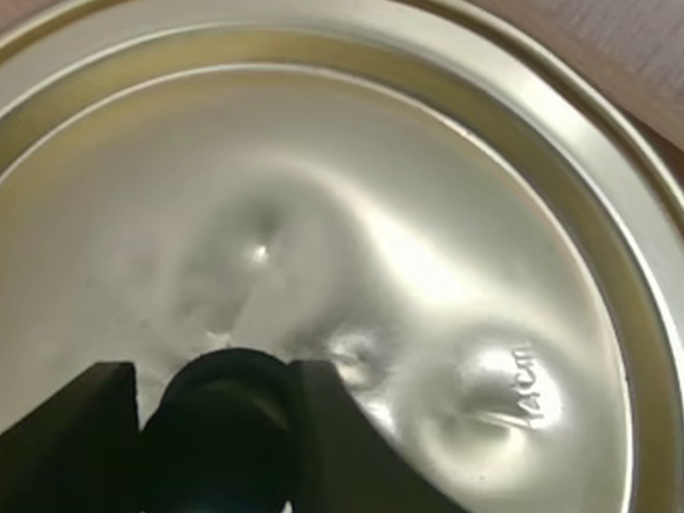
<question>I'd like to know which is nearer the camera: the point at (397,84) or the black knob at pixel (217,455).</question>
<answer>the black knob at pixel (217,455)</answer>
<question>What is the distance between the black knob at pixel (217,455) and the point at (274,84), measured point to point? Round it.</question>
<answer>7 centimetres</answer>
<question>How far does the point at (292,192) lie from the point of view of this shot? Round it.</question>
<answer>14 centimetres</answer>
<question>The point at (101,497) or the point at (297,209): which one is farther away from the camera?</question>
<answer>the point at (297,209)</answer>
<question>Looking at this photo, what's the depth of the point at (562,167)? Round it.</question>
<answer>14 centimetres</answer>
<question>Please report the distance between the lens and the point at (274,84). Round it.</question>
<answer>15 centimetres</answer>
<question>I'd like the distance from the camera to the point at (161,301). Round it.</question>
<answer>14 centimetres</answer>
<question>what is distance between the point at (292,192) and the point at (101,497)
Round it.</question>
<answer>6 centimetres</answer>
